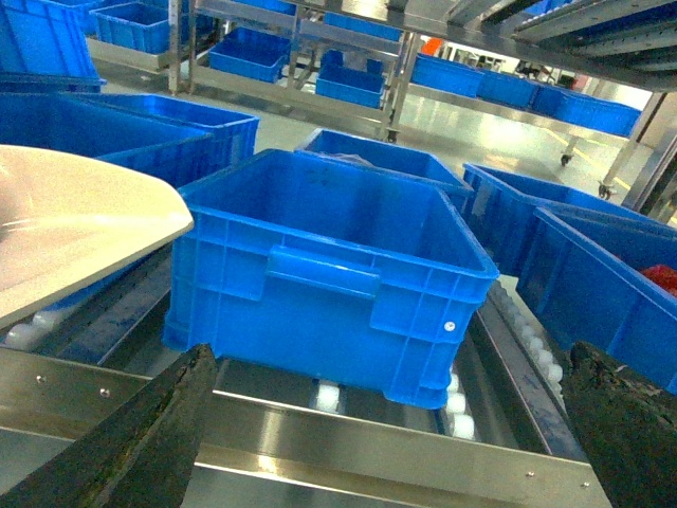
Euclidean distance to the crate at (329, 275) from fingertips: 27 cm
